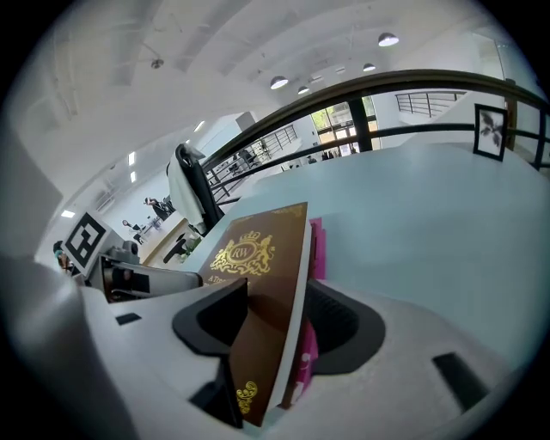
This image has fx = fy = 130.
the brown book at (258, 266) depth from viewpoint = 12.9 cm
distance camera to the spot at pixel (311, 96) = 41.9 cm
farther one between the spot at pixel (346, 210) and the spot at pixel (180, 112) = The spot at pixel (180, 112)
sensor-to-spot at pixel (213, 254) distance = 16.6 cm
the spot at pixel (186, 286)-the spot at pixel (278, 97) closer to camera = The spot at pixel (186, 286)
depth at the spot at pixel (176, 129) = 221.4 cm
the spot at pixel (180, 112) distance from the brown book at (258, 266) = 378.6 cm
